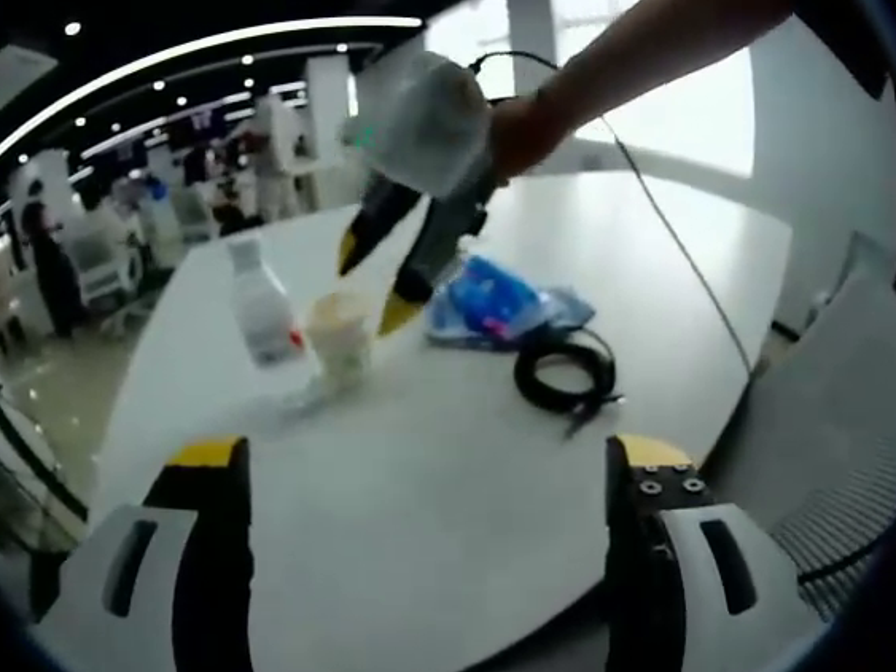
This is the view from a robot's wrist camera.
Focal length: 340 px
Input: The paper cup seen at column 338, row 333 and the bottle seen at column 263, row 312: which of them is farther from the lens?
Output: It's the paper cup.
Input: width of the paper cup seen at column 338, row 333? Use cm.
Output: I'd estimate 6.0 cm.
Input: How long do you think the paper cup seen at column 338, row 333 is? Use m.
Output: It's 0.100 m long.
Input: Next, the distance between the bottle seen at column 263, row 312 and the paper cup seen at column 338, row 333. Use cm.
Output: Around 7.3 cm, point to point.
